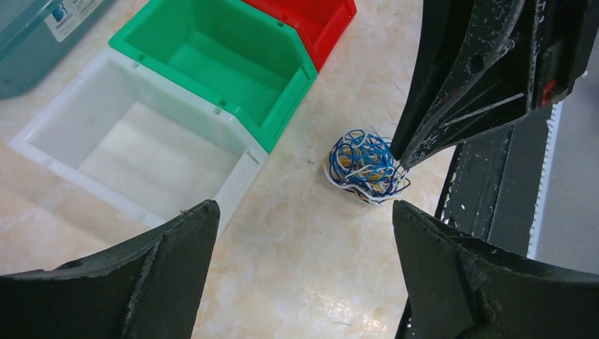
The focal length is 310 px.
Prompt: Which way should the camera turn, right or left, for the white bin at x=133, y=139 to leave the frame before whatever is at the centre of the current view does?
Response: right

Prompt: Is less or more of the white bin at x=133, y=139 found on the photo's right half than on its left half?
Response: less

